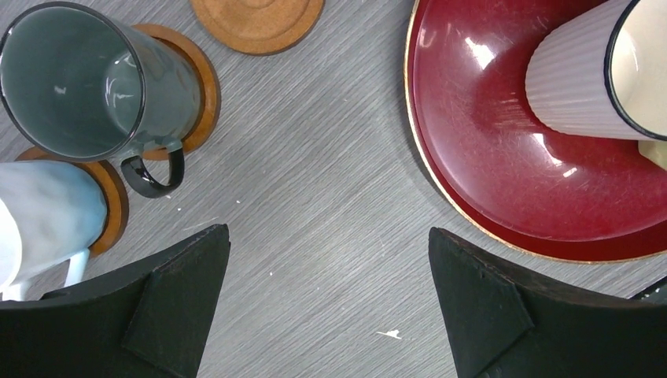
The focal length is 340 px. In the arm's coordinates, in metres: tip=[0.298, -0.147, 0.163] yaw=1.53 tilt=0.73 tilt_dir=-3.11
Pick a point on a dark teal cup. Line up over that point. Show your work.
Dark teal cup: at (101, 90)
Where the gripper would land: (341, 187)
Offset right in the picture ≈ -0.191 m
Offset up in the picture ≈ 0.080 m
Picture right, in the arm's axes = (cos(yaw), sin(yaw)) = (cos(1.53), sin(1.53)) = (0.041, 0.999)
Picture up, in the arm's axes = (-sin(yaw), cos(yaw)) = (-0.999, 0.041)
Move = offset right × picture right + offset up × picture up = -0.191 × (0.041, 0.999) + 0.080 × (-0.999, 0.041) = (-0.088, -0.188) m
Goal = tip + move = (0.298, -0.147) + (-0.088, -0.188) = (0.210, -0.335) m
Distance to move = √((-0.088)² + (-0.188)²) = 0.208 m
Lined up before the move (within 0.02 m)? 0.208 ≥ 0.02, so no
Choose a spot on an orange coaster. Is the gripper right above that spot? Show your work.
Orange coaster: at (260, 27)
Where the gripper would land: (341, 187)
Offset right in the picture ≈ -0.064 m
Offset up in the picture ≈ 0.128 m
Picture right, in the arm's axes = (cos(yaw), sin(yaw)) = (cos(1.53), sin(1.53)) = (0.041, 0.999)
Picture up, in the arm's axes = (-sin(yaw), cos(yaw)) = (-0.999, 0.041)
Move = offset right × picture right + offset up × picture up = -0.064 × (0.041, 0.999) + 0.128 × (-0.999, 0.041) = (-0.130, -0.059) m
Goal = tip + move = (0.298, -0.147) + (-0.130, -0.059) = (0.168, -0.206) m
Distance to move = √((-0.130)² + (-0.059)²) = 0.143 m
Lined up (within 0.02 m)? 0.143 ≥ 0.02, so no
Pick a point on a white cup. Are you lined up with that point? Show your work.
White cup: at (596, 75)
Where the gripper would land: (341, 187)
Offset right in the picture ≈ 0.140 m
Offset up in the picture ≈ 0.076 m
Picture right, in the arm's axes = (cos(yaw), sin(yaw)) = (cos(1.53), sin(1.53)) = (0.041, 0.999)
Picture up, in the arm's axes = (-sin(yaw), cos(yaw)) = (-0.999, 0.041)
Move = offset right × picture right + offset up × picture up = 0.140 × (0.041, 0.999) + 0.076 × (-0.999, 0.041) = (-0.070, 0.143) m
Goal = tip + move = (0.298, -0.147) + (-0.070, 0.143) = (0.228, -0.004) m
Distance to move = √((-0.070)² + 0.143²) = 0.159 m
Lined up (within 0.02 m)? 0.159 ≥ 0.02, so no
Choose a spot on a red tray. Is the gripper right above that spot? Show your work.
Red tray: at (561, 193)
Where the gripper would land: (341, 187)
Offset right in the picture ≈ 0.184 m
Offset up in the picture ≈ -0.002 m
Picture right, in the arm's axes = (cos(yaw), sin(yaw)) = (cos(1.53), sin(1.53)) = (0.041, 0.999)
Picture up, in the arm's axes = (-sin(yaw), cos(yaw)) = (-0.999, 0.041)
Move = offset right × picture right + offset up × picture up = 0.184 × (0.041, 0.999) + (-0.002) × (-0.999, 0.041) = (0.010, 0.184) m
Goal = tip + move = (0.298, -0.147) + (0.010, 0.184) = (0.308, 0.037) m
Distance to move = √(0.010² + 0.184²) = 0.184 m
Lined up (within 0.02 m)? 0.184 ≥ 0.02, so no
